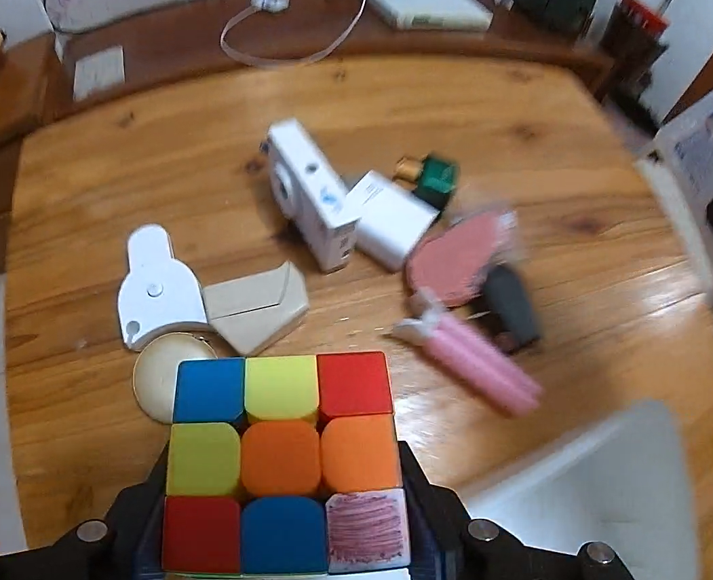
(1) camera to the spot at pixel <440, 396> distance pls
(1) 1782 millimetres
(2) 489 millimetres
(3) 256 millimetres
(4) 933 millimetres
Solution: (3)
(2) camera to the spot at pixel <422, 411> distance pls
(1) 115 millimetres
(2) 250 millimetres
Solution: (2)
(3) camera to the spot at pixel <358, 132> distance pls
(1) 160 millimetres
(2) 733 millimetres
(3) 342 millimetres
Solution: (3)
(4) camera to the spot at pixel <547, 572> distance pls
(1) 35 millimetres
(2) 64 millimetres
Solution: (2)
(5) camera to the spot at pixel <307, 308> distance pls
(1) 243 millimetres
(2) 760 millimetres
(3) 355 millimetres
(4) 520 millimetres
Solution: (1)
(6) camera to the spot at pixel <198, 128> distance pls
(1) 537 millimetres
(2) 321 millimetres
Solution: (2)
